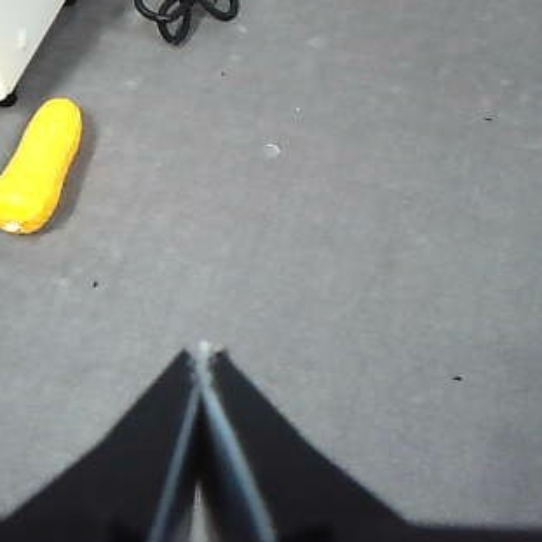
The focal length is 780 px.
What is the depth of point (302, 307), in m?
0.531
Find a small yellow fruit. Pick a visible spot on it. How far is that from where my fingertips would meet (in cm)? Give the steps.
Where the fingertips would meet: at (206, 368), depth ≈ 13.4 cm
Small yellow fruit: at (25, 194), depth ≈ 55.1 cm
Ahead = object depth - fingertip depth = 55.1 - 13.4 = 41.7 cm
Right of the fingertips ≈ -12.8 cm
Down from the fingertips ≈ -4.2 cm
Distance = √(ahead² + right² + down²) = √(41.7² + (-12.8)² + (-4.2)²) = 43.8 cm
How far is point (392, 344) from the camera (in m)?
0.513
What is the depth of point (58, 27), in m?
0.719
